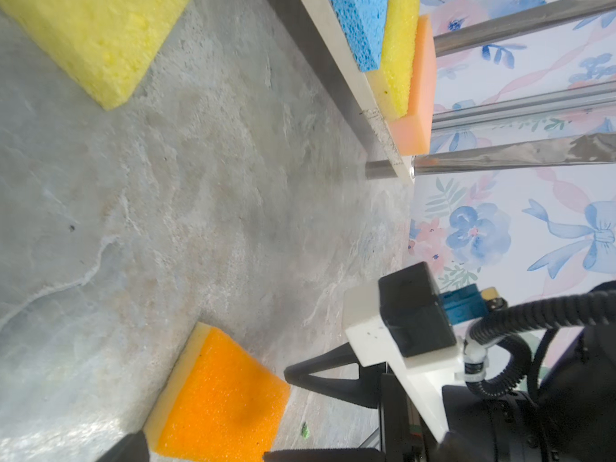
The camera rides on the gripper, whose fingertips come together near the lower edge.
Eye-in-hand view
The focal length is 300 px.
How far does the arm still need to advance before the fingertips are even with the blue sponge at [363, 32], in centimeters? About 18.3 centimeters, forward only.
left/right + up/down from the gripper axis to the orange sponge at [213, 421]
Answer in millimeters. To center the orange sponge at [213, 421] on the tool axis, the gripper moves 48 millimeters left and 76 millimeters down.
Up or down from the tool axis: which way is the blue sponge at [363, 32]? In gripper coordinates, pointing straight at the blue sponge at [363, 32] requires the gripper to move up.
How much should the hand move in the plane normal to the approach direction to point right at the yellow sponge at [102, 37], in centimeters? The gripper should go 7.7 centimeters left and 11.4 centimeters up.
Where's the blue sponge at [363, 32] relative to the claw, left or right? For the blue sponge at [363, 32], it's right.
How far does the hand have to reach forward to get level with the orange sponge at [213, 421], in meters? Around 0.073 meters forward.
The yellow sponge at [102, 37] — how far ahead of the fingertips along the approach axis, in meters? About 0.093 meters.
